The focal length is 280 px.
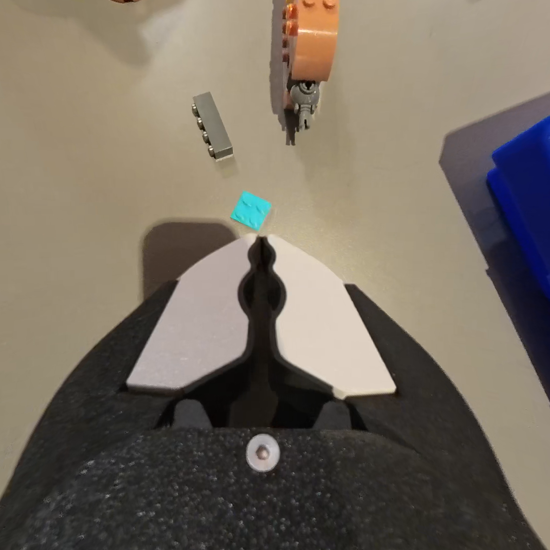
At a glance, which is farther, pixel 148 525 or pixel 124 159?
pixel 124 159

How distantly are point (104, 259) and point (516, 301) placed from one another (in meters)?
0.219

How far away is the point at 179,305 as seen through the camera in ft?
0.281

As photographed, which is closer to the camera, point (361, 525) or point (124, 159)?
point (361, 525)

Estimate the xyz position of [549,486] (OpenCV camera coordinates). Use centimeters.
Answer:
(13.9, 10.6, 16.0)

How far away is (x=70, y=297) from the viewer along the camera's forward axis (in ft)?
0.443

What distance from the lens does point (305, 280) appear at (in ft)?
0.324

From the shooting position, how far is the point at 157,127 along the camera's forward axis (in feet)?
0.465

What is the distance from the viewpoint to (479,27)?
0.164m

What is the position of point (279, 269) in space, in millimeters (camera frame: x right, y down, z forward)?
(1, -3, 103)

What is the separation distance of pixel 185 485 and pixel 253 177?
13.2 cm

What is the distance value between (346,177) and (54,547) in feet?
0.527

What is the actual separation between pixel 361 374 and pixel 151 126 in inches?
5.96

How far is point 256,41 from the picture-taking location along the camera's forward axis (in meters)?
0.149

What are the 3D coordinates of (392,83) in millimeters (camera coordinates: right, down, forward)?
(67, -111, 157)

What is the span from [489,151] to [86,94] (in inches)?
8.84

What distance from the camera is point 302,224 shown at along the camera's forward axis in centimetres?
15.0

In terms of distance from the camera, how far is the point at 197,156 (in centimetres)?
14.4

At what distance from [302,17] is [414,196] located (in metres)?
0.102

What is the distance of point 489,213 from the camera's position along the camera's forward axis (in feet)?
0.529
